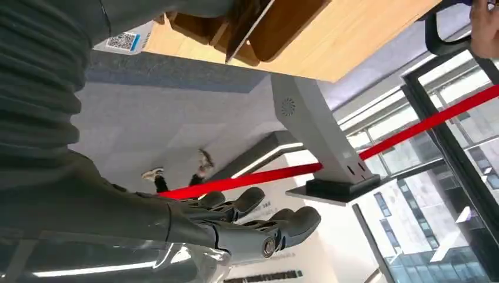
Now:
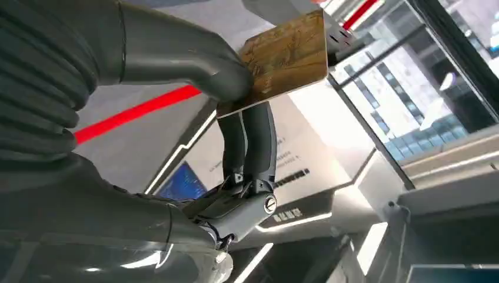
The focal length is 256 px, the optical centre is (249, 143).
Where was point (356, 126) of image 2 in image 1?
[363, 231]
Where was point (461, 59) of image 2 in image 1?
[480, 195]
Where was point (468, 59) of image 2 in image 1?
[487, 197]
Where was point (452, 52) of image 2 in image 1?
[471, 185]
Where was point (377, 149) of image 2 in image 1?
[382, 262]
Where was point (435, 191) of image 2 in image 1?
out of view
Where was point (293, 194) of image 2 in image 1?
out of view
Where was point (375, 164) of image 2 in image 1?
[377, 279]
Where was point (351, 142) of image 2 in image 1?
[354, 247]
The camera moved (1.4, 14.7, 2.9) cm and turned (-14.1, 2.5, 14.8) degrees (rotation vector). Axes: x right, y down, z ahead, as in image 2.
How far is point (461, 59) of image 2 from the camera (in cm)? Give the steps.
Match in image 1: (480, 195)
Lens distortion: small
Corrected for the turn = (480, 195) rotated by (14.1, -2.5, -14.8) degrees = (460, 74)
Parallax in y = 74 - 59 = 15 px
Pixels from centre = 74 - 143 = -69 px
Depth = (focal length * move down - pixels from centre * move ahead) / parallax = (256 * 14.7 - (-69) * 2.9) / 15 = (3763.2 - (-200.1)) / 15 = 3963.3 / 15 = 264.2 cm
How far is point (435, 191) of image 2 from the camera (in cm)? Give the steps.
Match in image 1: out of view, so can't triangulate
Depth ~ 309.0 cm
